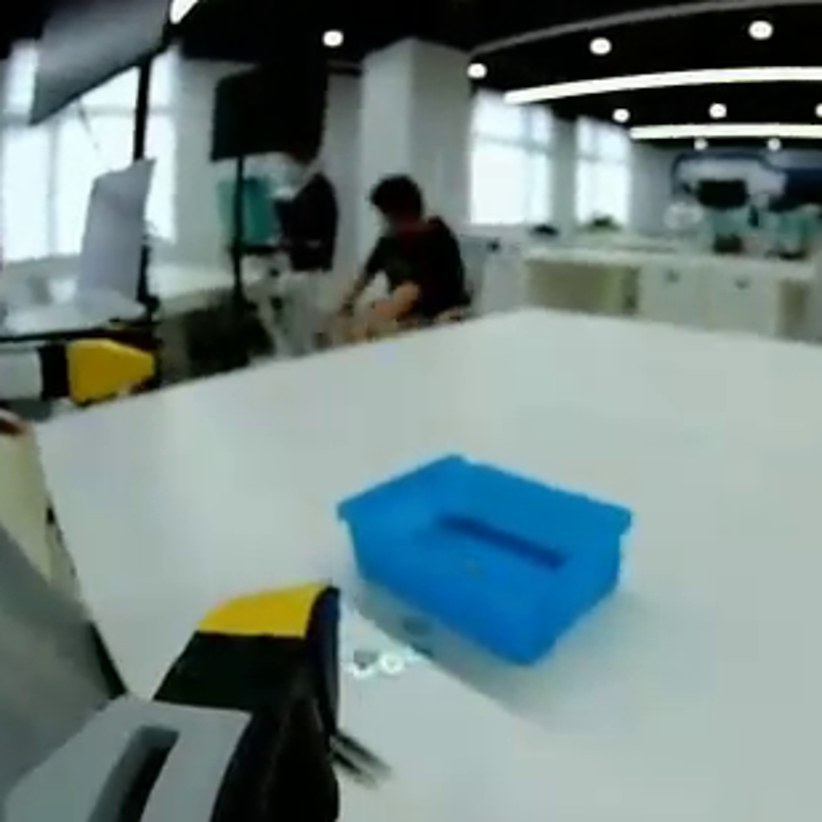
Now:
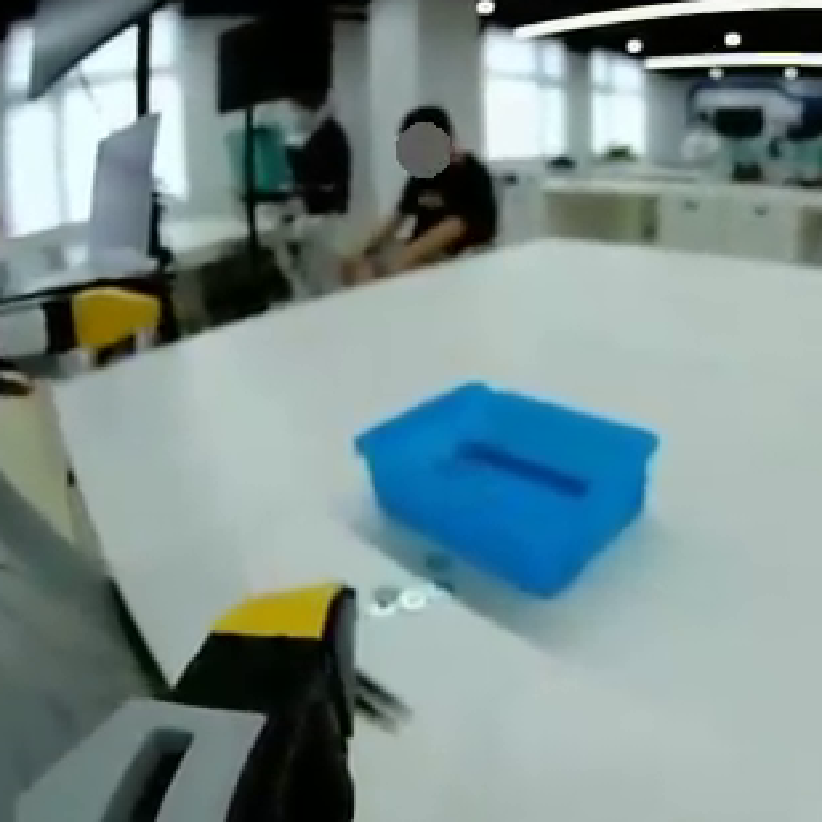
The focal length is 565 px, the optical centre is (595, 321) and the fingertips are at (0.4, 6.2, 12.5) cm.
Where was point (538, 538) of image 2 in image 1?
[517, 608]
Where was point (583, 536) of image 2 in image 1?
[561, 606]
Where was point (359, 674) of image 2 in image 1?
[339, 719]
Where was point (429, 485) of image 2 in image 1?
[409, 553]
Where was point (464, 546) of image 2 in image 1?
[443, 612]
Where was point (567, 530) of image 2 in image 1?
[545, 601]
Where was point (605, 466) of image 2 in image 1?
[581, 541]
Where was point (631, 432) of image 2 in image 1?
[607, 508]
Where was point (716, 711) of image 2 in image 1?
[693, 775]
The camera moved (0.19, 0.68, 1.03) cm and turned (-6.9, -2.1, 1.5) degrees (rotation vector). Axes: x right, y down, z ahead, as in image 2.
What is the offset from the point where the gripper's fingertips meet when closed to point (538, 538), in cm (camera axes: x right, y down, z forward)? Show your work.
In image 1: (517, 608)
Lens distortion: too large to triangulate
Depth by eye ≈ 27.2 cm
Right of the camera ≈ -2.9 cm
Down from the camera ≈ 11.1 cm
Offset = (right, down, depth) − fingertips = (-2.9, 11.1, 27.2) − (0.4, 6.2, 12.5) = (-3.3, 4.9, 14.7) cm
Between the fingers? no
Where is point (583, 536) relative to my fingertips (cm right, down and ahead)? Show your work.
In image 1: (561, 606)
Lens distortion: too large to triangulate
Depth by eye ≈ 29.1 cm
Right of the camera ≈ -0.6 cm
Down from the camera ≈ 11.6 cm
Offset = (right, down, depth) − fingertips = (-0.6, 11.6, 29.1) − (0.4, 6.2, 12.5) = (-1.0, 5.4, 16.6) cm
Between the fingers? no
